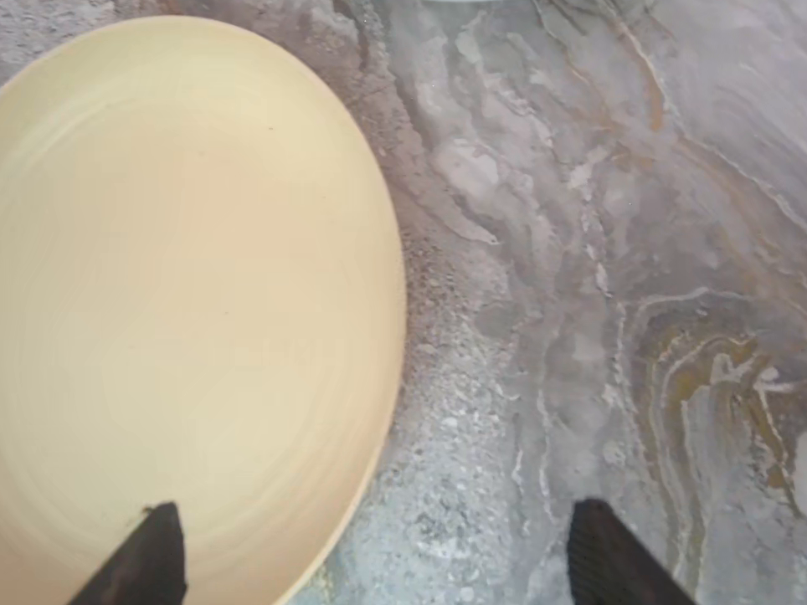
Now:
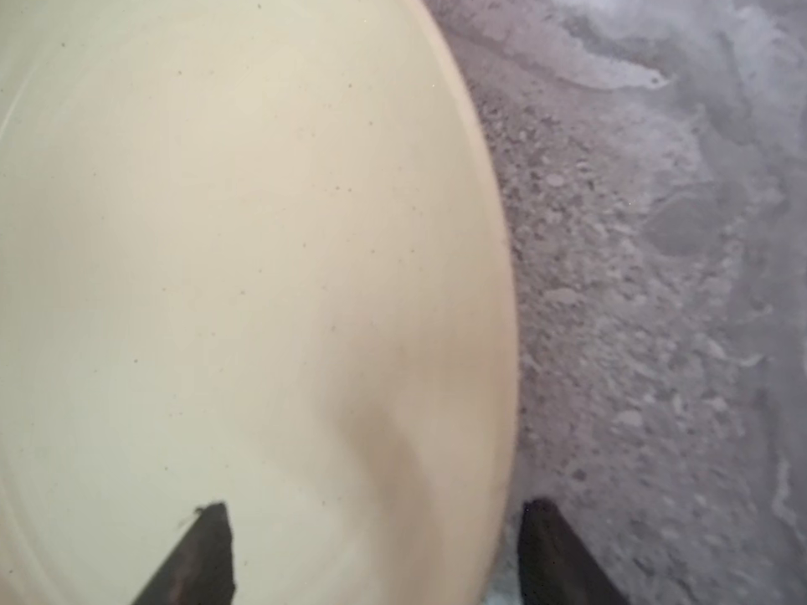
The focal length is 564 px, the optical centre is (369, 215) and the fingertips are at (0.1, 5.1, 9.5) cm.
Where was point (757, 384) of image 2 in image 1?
[515, 410]
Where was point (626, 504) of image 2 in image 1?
[441, 469]
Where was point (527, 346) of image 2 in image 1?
[404, 375]
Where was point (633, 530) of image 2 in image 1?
[442, 484]
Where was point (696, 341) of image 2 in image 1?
[490, 384]
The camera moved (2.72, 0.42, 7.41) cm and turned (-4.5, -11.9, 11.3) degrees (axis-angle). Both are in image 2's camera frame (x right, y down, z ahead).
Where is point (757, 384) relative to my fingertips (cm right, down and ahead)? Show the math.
In image 1: (515, 410)
Lens distortion: small
With the camera's turn undone = (515, 410) rotated by (4.5, 11.9, -11.3) degrees = (678, 330)
Shift in x = 678 - 757 = -79 px
Pixels from centre = 678 - 369 = 309 px
Depth = (focal length * move right - pixels from centre * move ahead) / shift = (564 * 2.72 - 309 * 7.41) / (-79) = (1534.08 - 2289.69) / (-79) = -755.61 / (-79) = 9.6 cm
Right of the camera: about 6.6 cm
Down from the camera: about 2.7 cm
From the fingertips = (right, down, depth) - fingertips = (6.6, 2.7, 9.6) - (0.1, 5.1, 9.5) = (6.5, -2.4, 0.1) cm
Between the fingers? no
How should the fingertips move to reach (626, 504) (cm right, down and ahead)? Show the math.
In image 1: (441, 469)
Lens distortion: small, but non-square pixels can throw off triangulation
Depth: about 9.8 cm
Right of the camera: about 4.5 cm
Down from the camera: about 4.7 cm
From the fingertips = (right, down, depth) - fingertips = (4.5, 4.7, 9.8) - (0.1, 5.1, 9.5) = (4.4, -0.4, 0.3) cm
Between the fingers? maybe
